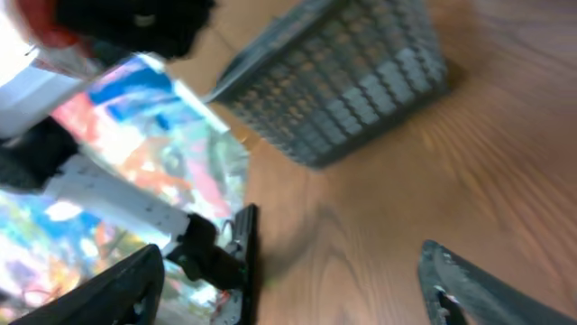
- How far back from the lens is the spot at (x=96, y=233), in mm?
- Around 1280 mm.
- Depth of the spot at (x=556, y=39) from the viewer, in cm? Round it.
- Around 46 cm.
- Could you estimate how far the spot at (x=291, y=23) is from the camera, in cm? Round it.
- Around 68 cm.
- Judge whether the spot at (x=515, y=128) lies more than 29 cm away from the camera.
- Yes.
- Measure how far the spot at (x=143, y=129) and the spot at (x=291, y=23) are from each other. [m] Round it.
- Around 0.64 m.
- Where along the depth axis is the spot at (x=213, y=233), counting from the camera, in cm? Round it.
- Around 52 cm.
